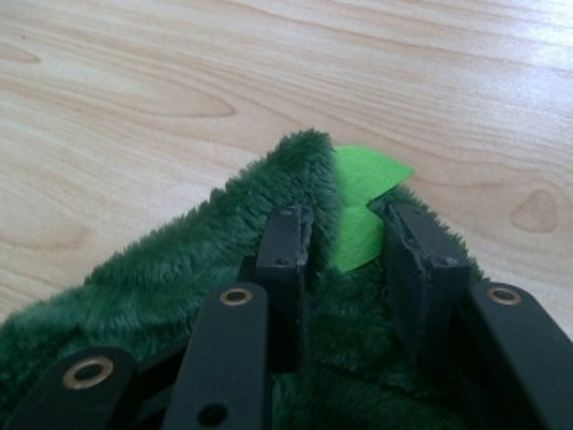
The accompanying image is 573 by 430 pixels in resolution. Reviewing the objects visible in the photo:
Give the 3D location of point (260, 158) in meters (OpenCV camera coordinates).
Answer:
(-0.008, -0.019, 0.131)

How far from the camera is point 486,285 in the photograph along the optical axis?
6.9 centimetres

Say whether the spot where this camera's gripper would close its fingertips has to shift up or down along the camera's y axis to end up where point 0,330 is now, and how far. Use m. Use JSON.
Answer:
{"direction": "down", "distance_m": 0.022}

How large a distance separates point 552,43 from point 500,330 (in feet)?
0.40

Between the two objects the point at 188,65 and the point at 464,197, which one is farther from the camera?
the point at 188,65

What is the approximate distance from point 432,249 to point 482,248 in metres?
0.04

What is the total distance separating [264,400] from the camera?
0.163 feet

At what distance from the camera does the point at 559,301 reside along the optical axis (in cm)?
9.7

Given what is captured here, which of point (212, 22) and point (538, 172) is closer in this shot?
point (538, 172)

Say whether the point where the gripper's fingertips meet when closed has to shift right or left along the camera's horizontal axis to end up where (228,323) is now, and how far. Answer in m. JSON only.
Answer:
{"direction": "left", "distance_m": 0.026}

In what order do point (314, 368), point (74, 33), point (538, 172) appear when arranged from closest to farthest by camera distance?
point (314, 368), point (538, 172), point (74, 33)

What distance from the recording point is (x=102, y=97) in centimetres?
16.0

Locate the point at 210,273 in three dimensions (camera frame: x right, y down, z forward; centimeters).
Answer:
(-1.9, 1.5, 9.9)

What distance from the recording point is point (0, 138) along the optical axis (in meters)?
0.16

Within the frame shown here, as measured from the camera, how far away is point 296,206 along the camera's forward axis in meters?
0.10

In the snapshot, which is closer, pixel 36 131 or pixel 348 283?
pixel 348 283

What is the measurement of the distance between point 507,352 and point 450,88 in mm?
103

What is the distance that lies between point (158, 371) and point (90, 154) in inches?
4.28

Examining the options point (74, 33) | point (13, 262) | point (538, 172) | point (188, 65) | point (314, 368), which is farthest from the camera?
point (74, 33)

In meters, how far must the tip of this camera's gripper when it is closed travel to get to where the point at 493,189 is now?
0.05

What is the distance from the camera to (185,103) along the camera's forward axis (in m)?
0.15

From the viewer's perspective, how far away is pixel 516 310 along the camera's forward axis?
0.204 ft

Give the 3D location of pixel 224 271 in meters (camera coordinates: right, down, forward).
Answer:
(-0.015, 0.014, 0.099)

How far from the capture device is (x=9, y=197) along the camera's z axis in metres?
0.15

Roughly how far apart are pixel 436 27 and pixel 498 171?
6.4 cm

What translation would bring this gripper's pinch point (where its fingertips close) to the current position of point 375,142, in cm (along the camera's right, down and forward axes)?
(1.3, -3.1, 1.6)
